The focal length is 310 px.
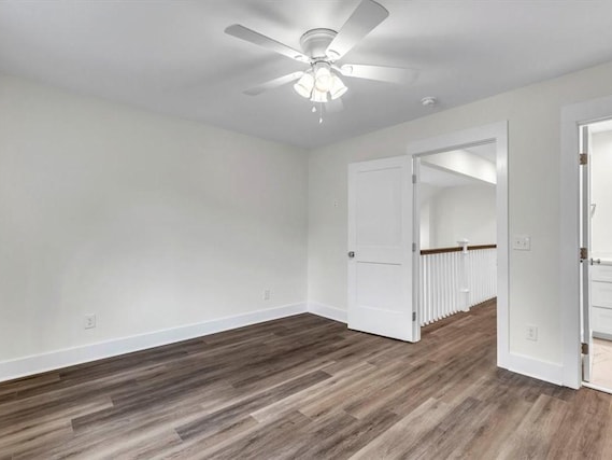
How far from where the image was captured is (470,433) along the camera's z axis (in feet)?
5.91

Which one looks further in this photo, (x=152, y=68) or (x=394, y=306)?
(x=394, y=306)

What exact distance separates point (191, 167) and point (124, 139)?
69cm

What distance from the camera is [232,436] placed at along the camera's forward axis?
183cm

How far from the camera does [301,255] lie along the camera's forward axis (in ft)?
15.0

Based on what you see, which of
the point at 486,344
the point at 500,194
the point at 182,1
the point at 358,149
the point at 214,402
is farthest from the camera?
the point at 358,149

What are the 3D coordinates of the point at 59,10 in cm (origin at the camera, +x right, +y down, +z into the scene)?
(-137, -122, 178)

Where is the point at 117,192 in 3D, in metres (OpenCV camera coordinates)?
(-1.82, -0.36, 3.07)

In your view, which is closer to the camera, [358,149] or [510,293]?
[510,293]

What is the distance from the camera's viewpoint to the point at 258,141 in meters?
4.10

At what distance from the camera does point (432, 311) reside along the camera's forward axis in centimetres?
413

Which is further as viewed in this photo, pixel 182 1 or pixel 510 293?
pixel 510 293

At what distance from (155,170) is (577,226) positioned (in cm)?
381

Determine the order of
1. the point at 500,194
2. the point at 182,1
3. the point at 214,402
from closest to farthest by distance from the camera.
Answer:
the point at 182,1 < the point at 214,402 < the point at 500,194

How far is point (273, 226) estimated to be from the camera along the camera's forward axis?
427 centimetres

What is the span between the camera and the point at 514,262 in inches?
101

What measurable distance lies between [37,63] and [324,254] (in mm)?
3424

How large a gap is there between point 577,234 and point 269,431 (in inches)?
101

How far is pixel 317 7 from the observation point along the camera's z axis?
1665 mm

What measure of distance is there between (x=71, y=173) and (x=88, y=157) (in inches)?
8.1

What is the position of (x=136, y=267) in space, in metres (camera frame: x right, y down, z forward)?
(-1.69, 0.38, 3.16)

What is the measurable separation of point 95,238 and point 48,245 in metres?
0.33

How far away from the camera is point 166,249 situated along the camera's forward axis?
334cm
